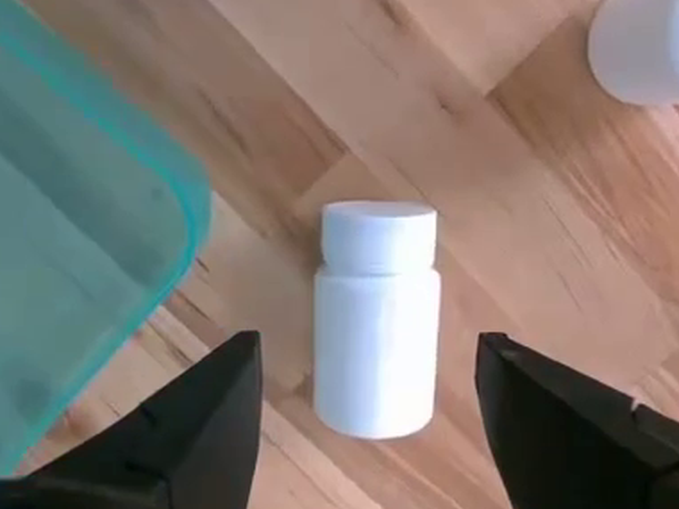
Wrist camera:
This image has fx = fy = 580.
1. Could the fingertips reach the ribbed white cap at (377, 234) only by traveling more than 1.1 inches in a straight line?
Yes.
2. Is the bottle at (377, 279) more than 4.6 inches from the gripper's fingertips in a straight line?
No.
